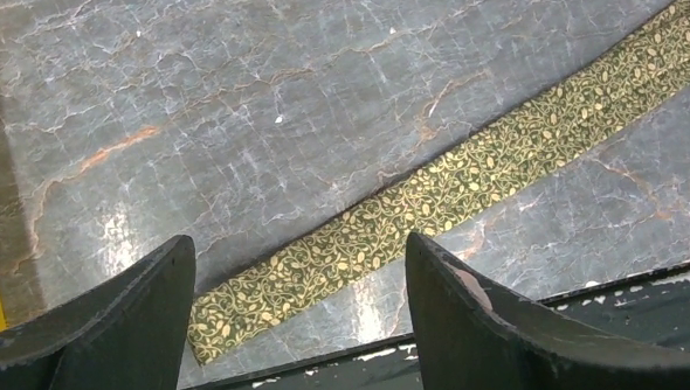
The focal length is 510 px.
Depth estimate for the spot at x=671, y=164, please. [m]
0.424 m from the camera.

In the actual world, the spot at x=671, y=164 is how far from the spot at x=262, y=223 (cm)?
Approximately 33.2 cm.

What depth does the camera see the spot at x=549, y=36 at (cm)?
Approximately 39.9 cm.

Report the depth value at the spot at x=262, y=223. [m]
Roughly 0.331 m from the viewpoint.

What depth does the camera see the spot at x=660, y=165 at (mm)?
About 421 mm from the camera.

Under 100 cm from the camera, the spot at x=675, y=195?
Yes

